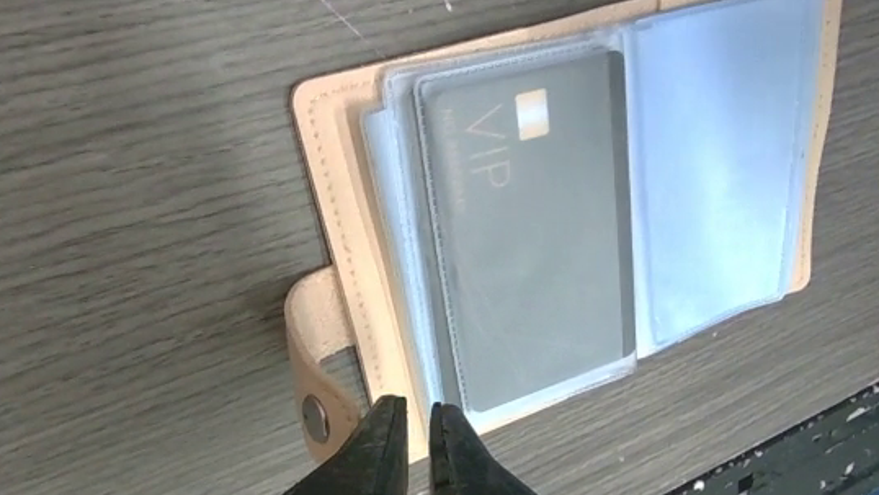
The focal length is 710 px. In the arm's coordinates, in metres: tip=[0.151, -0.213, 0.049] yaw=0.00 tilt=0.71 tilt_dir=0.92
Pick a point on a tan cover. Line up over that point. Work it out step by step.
Tan cover: pixel (342, 314)
Going straight down, the gripper lands at: (356, 363)
Offset right in the image ~ -0.002 m
Offset up in the image ~ 0.012 m
Image right, in the arm's axes = (cos(yaw), sin(yaw)) = (cos(0.00), sin(0.00)) = (1.000, 0.000)
Image up, in the arm's axes = (-sin(yaw), cos(yaw)) = (0.000, 1.000)
Move = offset right * image right + offset up * image up = -0.002 * (1.000, 0.000) + 0.012 * (0.000, 1.000) = (-0.002, 0.012) m
New position = tip + move = (0.151, -0.213) + (-0.002, 0.012) = (0.149, -0.201) m
Length of the move = sqrt((-0.002)**2 + 0.012**2) = 0.012 m
Lined up to begin with (within 0.02 m)? 0.012 < 0.02, so yes
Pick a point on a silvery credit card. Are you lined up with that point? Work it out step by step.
Silvery credit card: pixel (525, 126)
Going straight down, the gripper lands at: (356, 363)
Offset right in the image ~ 0.043 m
Offset up in the image ~ 0.056 m
Image right, in the arm's axes = (cos(yaw), sin(yaw)) = (cos(0.00), sin(0.00)) = (1.000, 0.000)
Image up, in the arm's axes = (-sin(yaw), cos(yaw)) = (0.000, 1.000)
Move = offset right * image right + offset up * image up = 0.043 * (1.000, 0.000) + 0.056 * (0.000, 1.000) = (0.043, 0.056) m
New position = tip + move = (0.151, -0.213) + (0.043, 0.056) = (0.194, -0.157) m
Length of the move = sqrt(0.043**2 + 0.056**2) = 0.071 m
Lined up (within 0.02 m)? 0.071 >= 0.02, so no
